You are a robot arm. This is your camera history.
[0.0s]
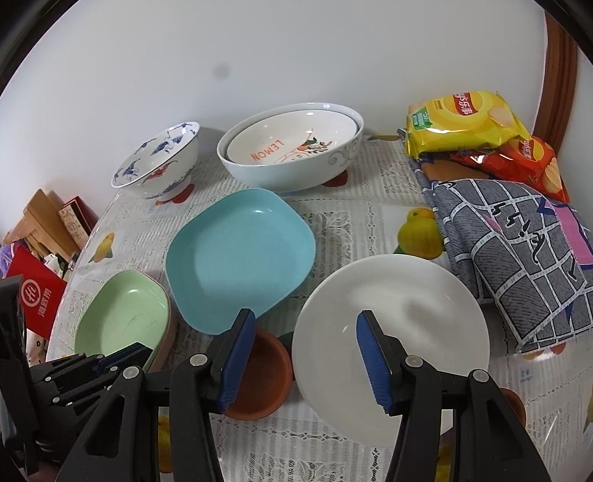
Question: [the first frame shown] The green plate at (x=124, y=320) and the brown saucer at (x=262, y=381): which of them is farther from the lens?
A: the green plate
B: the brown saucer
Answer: A

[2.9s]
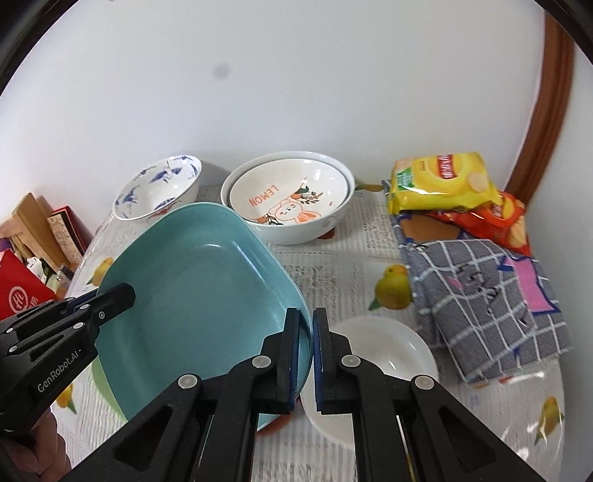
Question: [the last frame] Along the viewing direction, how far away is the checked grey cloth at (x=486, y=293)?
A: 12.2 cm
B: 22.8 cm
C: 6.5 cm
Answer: B

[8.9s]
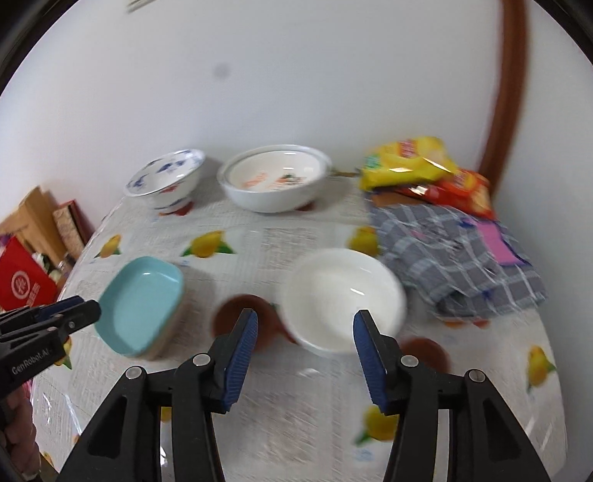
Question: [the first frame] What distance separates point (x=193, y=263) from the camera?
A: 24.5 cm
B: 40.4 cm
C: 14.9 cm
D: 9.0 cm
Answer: A

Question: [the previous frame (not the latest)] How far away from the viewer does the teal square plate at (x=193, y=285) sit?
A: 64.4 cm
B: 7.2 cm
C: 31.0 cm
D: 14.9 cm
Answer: D

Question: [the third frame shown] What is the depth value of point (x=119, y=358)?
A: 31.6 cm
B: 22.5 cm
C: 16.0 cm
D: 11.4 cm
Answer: B

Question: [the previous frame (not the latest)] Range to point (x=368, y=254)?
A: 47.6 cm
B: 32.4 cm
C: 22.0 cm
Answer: B

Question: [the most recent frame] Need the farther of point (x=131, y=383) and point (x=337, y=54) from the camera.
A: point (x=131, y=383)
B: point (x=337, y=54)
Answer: B

